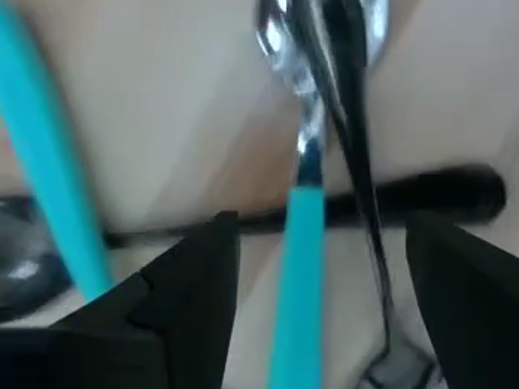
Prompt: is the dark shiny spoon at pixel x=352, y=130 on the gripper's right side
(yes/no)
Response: Yes.

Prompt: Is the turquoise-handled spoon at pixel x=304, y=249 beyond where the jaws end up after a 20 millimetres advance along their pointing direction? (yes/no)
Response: Yes.

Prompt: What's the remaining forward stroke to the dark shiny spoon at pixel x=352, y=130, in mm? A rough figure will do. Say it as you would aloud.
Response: Forty-one millimetres.

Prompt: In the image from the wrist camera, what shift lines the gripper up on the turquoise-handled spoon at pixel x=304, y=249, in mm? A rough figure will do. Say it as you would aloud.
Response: Two millimetres left, then twenty-three millimetres down.

